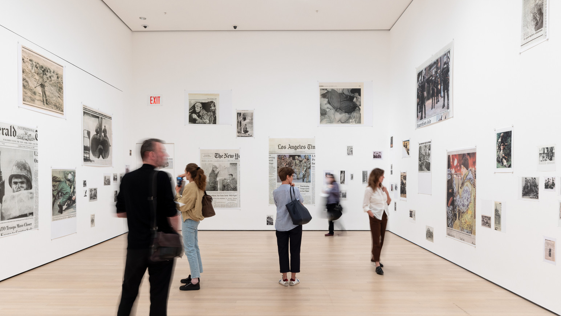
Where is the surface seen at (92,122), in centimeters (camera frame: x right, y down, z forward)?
(-432, -81, 787)

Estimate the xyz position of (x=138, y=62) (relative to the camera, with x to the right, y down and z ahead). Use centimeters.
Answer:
(-421, -282, 1024)

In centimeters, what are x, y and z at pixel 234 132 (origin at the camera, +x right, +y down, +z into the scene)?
(-135, -73, 1014)

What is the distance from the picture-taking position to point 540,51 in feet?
14.7

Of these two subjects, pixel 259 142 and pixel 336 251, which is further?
pixel 259 142

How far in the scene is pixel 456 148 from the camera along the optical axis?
6.41 metres

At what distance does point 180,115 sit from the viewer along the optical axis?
1017 centimetres

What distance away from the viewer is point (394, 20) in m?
9.83

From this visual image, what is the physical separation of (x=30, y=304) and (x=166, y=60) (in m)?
7.67

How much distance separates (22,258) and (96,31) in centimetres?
540

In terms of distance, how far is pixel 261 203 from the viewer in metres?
10.1

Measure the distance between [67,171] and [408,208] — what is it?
25.1ft

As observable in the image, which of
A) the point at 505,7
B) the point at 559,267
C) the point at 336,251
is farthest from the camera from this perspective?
the point at 336,251

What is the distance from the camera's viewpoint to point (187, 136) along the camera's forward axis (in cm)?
1013

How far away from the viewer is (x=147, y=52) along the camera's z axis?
404 inches

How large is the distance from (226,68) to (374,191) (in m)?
6.28

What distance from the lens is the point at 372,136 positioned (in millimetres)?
10298

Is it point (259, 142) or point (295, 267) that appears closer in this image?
point (295, 267)

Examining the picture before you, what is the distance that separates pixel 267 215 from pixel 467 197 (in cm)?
550

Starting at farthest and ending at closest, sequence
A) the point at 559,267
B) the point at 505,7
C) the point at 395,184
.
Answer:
the point at 395,184 > the point at 505,7 > the point at 559,267

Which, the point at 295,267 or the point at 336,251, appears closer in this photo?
the point at 295,267

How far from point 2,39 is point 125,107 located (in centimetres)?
444

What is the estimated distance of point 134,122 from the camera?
399 inches
